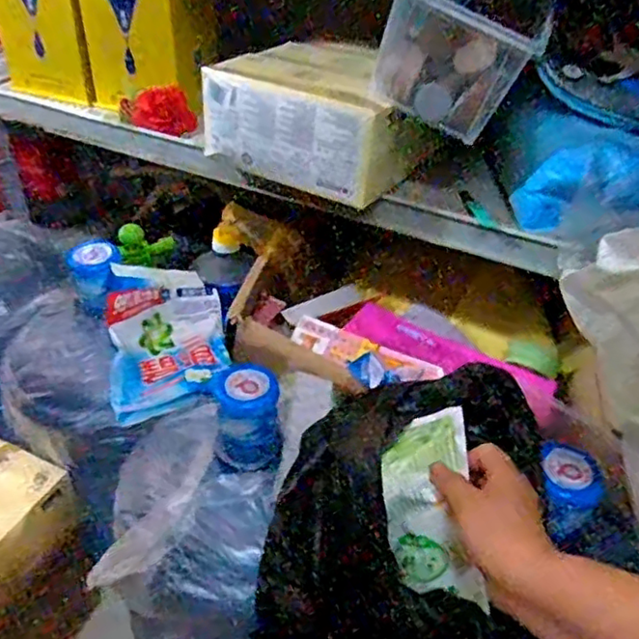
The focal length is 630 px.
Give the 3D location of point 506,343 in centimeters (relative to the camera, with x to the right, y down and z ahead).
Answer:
(26.4, 3.3, 89.0)

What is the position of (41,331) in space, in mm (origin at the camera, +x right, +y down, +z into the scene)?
(-320, 14, 724)

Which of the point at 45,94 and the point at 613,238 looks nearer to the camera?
the point at 613,238

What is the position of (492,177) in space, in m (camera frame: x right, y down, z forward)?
(0.208, -0.171, 0.756)

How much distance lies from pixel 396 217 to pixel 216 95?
25.3cm

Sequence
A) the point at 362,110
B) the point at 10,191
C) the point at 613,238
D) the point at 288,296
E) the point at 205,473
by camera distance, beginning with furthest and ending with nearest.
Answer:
the point at 10,191
the point at 288,296
the point at 362,110
the point at 205,473
the point at 613,238

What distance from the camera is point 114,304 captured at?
0.677m

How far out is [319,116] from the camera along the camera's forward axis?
0.677 m

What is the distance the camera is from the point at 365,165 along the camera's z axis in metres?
0.693

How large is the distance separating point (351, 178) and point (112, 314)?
0.301 m

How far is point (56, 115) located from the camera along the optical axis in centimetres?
93.6

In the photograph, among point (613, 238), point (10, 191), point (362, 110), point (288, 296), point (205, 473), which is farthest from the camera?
point (10, 191)

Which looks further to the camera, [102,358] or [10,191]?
[10,191]

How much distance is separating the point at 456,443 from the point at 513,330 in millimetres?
427

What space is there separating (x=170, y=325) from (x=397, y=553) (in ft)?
1.219

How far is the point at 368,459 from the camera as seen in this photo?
53.3 centimetres

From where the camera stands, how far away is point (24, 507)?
0.664 m

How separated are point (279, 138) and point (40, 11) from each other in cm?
43.9

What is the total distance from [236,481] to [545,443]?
10.46 inches

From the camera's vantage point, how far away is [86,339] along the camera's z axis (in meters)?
0.699

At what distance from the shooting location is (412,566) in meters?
0.501

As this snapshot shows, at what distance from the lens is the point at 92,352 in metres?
0.690

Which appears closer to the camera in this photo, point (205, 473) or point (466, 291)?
point (205, 473)
